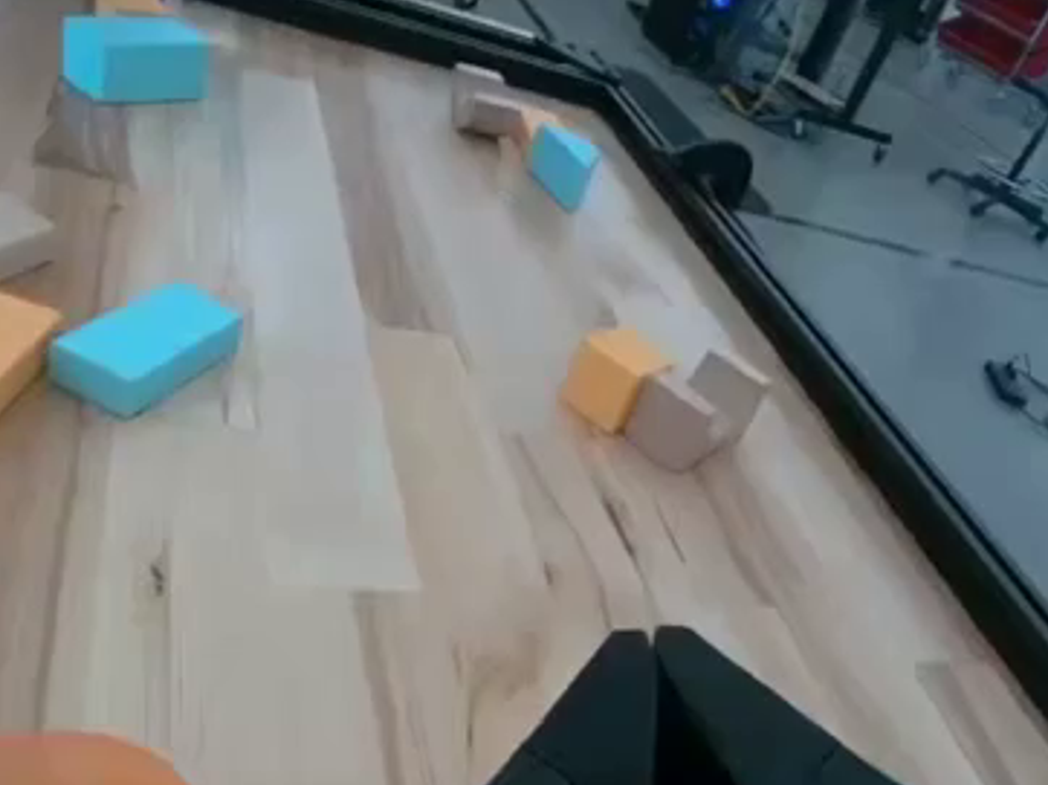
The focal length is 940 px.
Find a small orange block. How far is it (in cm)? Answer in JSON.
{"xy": [618, 360], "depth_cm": 37.3}
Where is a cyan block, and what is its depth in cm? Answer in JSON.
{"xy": [128, 357], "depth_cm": 29.2}
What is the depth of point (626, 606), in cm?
31.0
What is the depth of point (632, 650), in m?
0.100
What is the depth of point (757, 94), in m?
3.948
